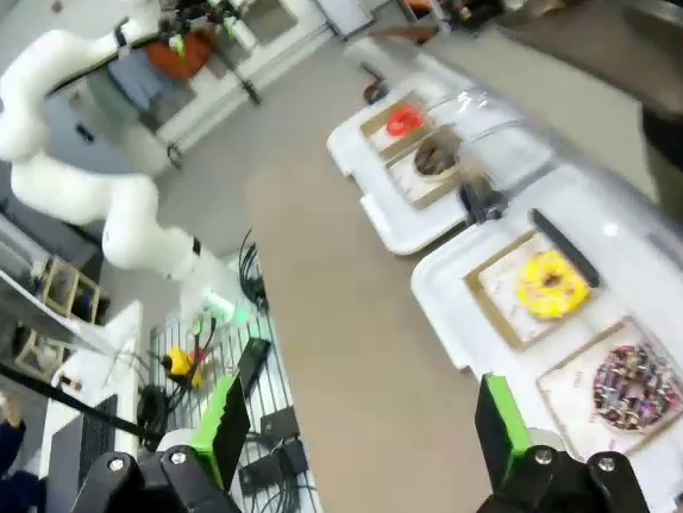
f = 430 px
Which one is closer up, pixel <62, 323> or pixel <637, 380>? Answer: Pixel <637, 380>.
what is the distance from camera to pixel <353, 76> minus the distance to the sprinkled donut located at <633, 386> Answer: 280.2 centimeters.
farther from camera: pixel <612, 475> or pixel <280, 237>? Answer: Pixel <280, 237>.
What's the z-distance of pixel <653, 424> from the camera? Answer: 31.9 centimeters.
